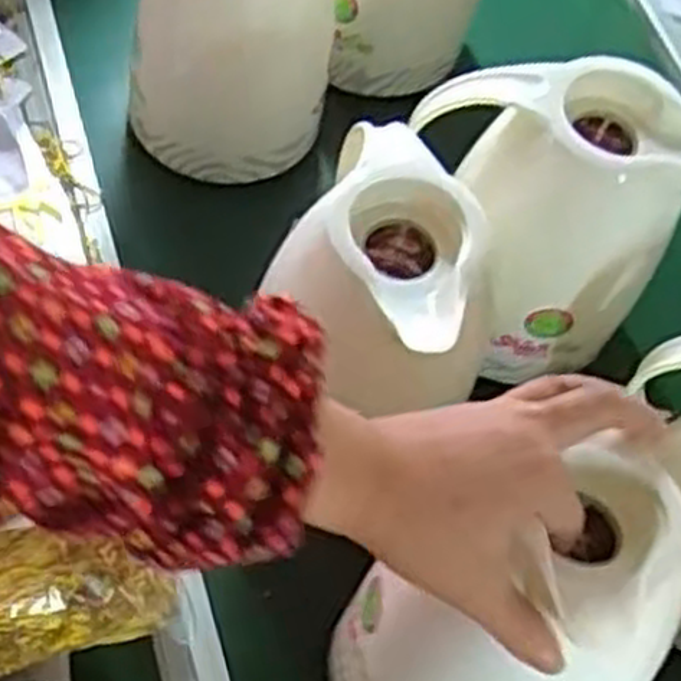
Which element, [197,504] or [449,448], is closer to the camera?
[197,504]

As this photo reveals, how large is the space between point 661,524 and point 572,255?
0.21m

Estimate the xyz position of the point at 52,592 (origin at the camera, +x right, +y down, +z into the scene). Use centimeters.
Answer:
(-15.7, 13.8, 56.1)

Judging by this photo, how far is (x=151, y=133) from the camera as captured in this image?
75.1 centimetres

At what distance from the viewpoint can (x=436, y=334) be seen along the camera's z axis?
0.54 meters

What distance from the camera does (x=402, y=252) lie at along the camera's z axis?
0.61 meters

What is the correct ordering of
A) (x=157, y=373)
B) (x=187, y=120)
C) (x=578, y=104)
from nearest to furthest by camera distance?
(x=157, y=373)
(x=578, y=104)
(x=187, y=120)

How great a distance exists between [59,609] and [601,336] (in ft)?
1.23

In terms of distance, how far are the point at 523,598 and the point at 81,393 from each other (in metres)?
0.23

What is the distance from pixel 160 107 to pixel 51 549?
1.066ft

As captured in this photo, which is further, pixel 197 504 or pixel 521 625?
pixel 521 625

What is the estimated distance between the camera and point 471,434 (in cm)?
46.6

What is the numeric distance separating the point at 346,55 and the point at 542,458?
17.50 inches

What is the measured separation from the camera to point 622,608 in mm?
488

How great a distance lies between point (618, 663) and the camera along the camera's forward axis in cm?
52.1

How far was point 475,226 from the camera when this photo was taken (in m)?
0.57

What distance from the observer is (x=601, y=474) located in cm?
50.9

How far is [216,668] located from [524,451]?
10.33 inches

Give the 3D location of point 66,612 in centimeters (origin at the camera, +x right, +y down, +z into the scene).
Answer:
(-15.1, 15.1, 56.9)

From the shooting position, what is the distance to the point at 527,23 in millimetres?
926

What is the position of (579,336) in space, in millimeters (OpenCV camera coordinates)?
(148, -1, 700)

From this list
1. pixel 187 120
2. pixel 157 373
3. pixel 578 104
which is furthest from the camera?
pixel 187 120
